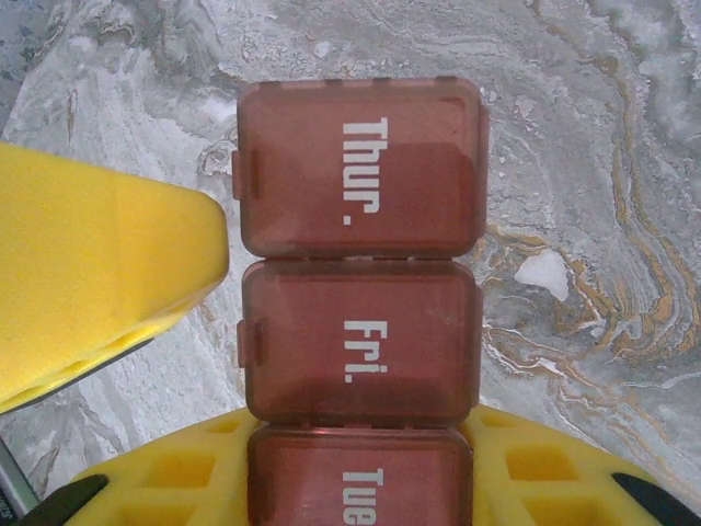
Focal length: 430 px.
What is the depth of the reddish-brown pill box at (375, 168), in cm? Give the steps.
Physical span ~ 4.0 cm
Endpoints: (233, 168), (486, 168)
Apparent span = 486 - 233 = 253 px
Depth = focal length * physical span / apparent span = 430 * 4.0 / 253 = 6.8 cm
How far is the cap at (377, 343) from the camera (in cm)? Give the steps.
Physical span ~ 4.0 cm
Endpoints: (239, 342), (480, 344)
Apparent span = sqrt((480 - 239)**2 + (344 - 342)**2) = 241 px
Depth = focal length * physical span / apparent span = 430 * 4.0 / 241 = 7.1 cm
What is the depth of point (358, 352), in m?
0.07
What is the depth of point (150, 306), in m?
0.07
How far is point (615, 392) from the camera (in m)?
0.16
